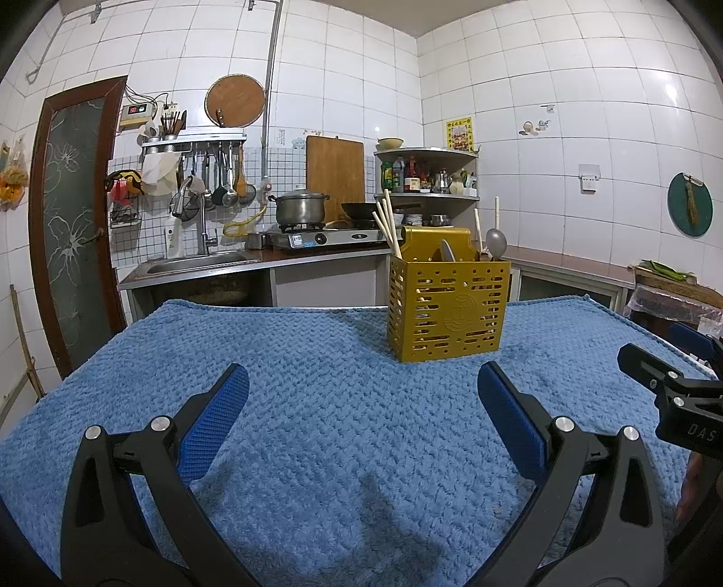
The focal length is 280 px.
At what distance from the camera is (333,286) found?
1291 millimetres

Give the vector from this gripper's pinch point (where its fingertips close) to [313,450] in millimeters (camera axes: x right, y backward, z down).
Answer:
(-39, -70, 99)

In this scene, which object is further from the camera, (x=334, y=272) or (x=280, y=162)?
(x=280, y=162)

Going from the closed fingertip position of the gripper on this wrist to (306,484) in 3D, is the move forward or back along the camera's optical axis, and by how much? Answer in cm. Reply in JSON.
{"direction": "forward", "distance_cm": 3.5}

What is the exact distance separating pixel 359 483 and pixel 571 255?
5.742 feet

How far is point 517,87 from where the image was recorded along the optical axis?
1308 millimetres

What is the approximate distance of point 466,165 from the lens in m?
1.81

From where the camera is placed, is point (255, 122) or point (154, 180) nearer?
point (154, 180)

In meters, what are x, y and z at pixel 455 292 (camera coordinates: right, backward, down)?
(0.113, -0.325, 0.006)

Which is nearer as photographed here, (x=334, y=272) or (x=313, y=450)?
(x=313, y=450)

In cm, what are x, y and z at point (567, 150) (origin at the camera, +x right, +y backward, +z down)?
(124.3, -118.5, -83.3)

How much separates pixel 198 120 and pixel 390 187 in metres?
1.36

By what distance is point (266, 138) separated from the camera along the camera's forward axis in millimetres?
1392

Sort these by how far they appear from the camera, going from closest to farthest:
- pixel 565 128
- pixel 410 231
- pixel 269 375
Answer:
pixel 269 375
pixel 410 231
pixel 565 128

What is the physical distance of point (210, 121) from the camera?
118.5 cm

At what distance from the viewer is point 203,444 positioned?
6.8 centimetres

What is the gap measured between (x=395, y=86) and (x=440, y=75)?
41.5cm

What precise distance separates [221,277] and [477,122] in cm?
193.7

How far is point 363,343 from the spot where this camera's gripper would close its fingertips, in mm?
263

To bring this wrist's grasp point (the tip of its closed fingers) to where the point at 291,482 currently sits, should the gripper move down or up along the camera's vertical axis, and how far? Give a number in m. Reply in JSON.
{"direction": "down", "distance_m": 0.109}

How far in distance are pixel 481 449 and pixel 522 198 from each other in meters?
1.79

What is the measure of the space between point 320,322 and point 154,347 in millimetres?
279

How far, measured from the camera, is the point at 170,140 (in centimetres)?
102.3

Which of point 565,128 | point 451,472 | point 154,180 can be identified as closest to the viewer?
point 451,472

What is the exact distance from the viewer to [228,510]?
131mm

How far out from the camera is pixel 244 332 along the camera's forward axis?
0.42 m

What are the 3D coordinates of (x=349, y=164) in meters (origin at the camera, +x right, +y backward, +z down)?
(-0.082, -1.737, -0.824)
